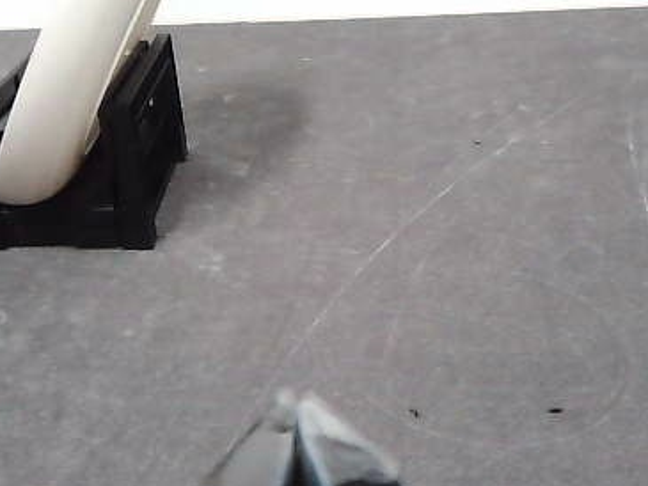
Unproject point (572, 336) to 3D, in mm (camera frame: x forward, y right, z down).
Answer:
(339, 104, 39)

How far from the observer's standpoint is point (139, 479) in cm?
28.0

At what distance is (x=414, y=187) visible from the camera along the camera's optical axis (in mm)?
459

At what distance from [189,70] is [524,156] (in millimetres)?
289

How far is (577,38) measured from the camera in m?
0.664

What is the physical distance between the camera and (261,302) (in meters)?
0.370

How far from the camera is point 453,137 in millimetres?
513

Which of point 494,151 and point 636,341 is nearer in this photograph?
point 636,341

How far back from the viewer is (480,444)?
0.948ft

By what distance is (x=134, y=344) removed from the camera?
0.345 metres

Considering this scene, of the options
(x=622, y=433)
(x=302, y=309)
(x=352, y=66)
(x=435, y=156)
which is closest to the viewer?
(x=622, y=433)

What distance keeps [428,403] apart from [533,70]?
374 millimetres

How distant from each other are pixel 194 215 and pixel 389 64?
26.0 cm

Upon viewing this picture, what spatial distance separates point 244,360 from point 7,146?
0.143 m

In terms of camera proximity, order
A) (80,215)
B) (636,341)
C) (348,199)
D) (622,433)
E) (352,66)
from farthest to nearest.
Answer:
(352,66) → (348,199) → (80,215) → (636,341) → (622,433)

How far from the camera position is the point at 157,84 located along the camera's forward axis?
0.427 metres

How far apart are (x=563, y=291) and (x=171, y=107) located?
252 millimetres

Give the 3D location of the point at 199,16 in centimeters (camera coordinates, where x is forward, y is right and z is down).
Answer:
(75.1, -11.6, -21.1)

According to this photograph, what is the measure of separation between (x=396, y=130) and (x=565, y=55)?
0.614 feet

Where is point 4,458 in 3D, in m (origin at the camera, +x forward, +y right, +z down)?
(0.290, -0.117, 0.079)

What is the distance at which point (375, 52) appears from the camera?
661 mm

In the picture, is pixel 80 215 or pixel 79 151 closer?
pixel 79 151

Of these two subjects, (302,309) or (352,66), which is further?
(352,66)
